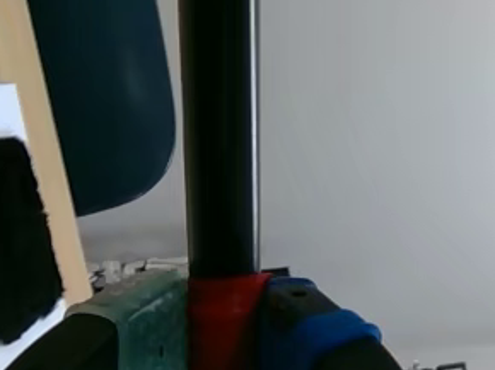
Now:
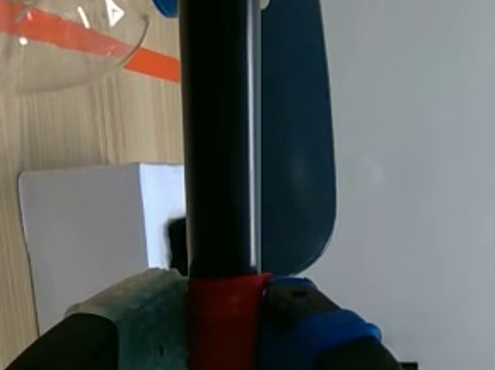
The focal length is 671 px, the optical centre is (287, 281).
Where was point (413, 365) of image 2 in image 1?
[284, 268]
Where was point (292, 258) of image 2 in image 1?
[132, 176]
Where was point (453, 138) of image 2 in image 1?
[302, 31]
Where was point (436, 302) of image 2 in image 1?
[300, 203]
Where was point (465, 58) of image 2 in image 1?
out of view
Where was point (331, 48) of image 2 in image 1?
out of view
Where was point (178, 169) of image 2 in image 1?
out of view
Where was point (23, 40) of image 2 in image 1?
out of view
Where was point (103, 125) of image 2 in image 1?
out of view
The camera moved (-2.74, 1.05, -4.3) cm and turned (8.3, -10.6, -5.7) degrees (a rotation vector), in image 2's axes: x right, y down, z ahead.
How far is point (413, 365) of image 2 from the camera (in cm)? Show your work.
Same point in image 1: (284, 268)
Lens distortion: small
With the camera's turn undone = (284, 268) rotated by (-8.3, 10.6, 5.7) degrees = (406, 372)
Parallax in x = 406 - 413 = -7 px, too small to triangulate
Depth by eye ≈ 188.2 cm
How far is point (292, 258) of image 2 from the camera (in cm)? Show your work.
Same point in image 1: (132, 176)
Lens distortion: small
With the camera's turn undone = (132, 176) rotated by (-8.3, 10.6, 5.7) degrees = (266, 267)
Parallax in x = 266 - 292 = -26 px
Pixels from centre = 266 - 287 = -21 px
Depth = (focal length × move right - pixels from centre × move ahead) / parallax = (671 × (-2.74) - (-21) × (-4.3)) / (-26) = (-1838.54 - 90.3) / (-26) = -1928.84 / (-26) = 74.2 cm
